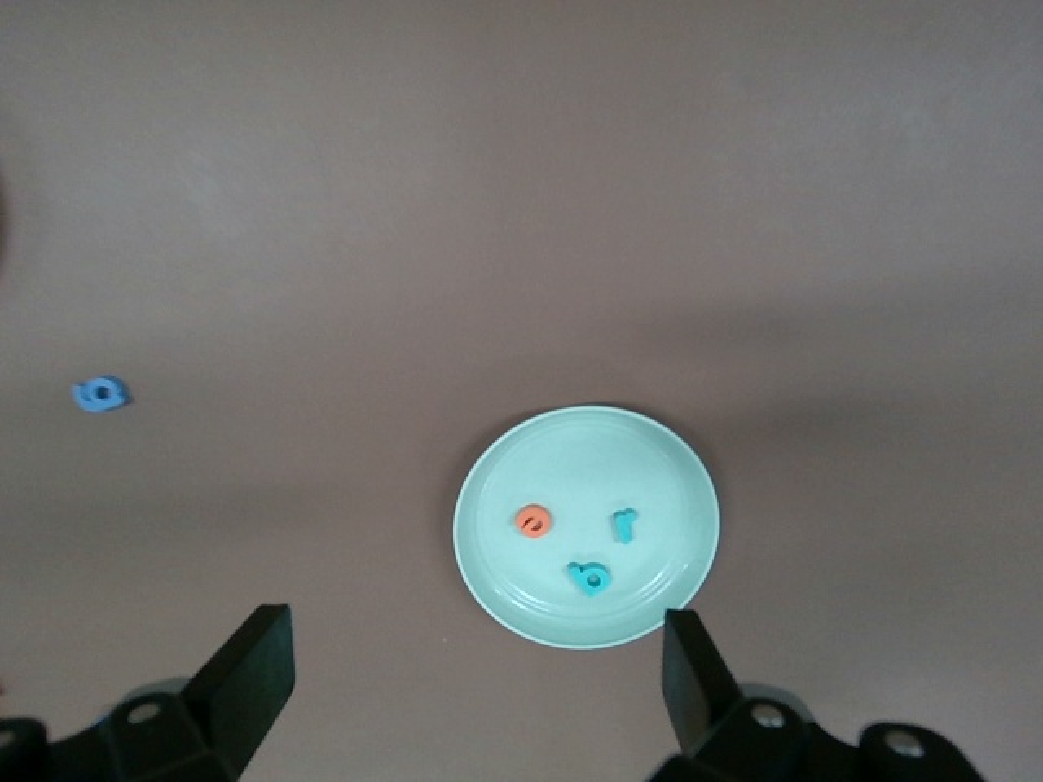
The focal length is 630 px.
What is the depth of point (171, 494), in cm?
48.7
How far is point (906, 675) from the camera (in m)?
0.53
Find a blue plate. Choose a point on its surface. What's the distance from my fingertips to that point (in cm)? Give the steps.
Where the fingertips would meet: at (484, 623), depth ~ 16.4 cm
Blue plate: at (628, 546), depth ~ 49.2 cm
Ahead = object depth - fingertip depth = 49.2 - 16.4 = 32.8 cm
Right of the fingertips ~ 9.1 cm
Down from the fingertips ~ 6.0 cm
Straight-line distance = sqrt(ahead**2 + right**2 + down**2) = sqrt(32.8**2 + 9.1**2 + 6.0**2) = 34.6 cm
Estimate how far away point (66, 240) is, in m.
0.44
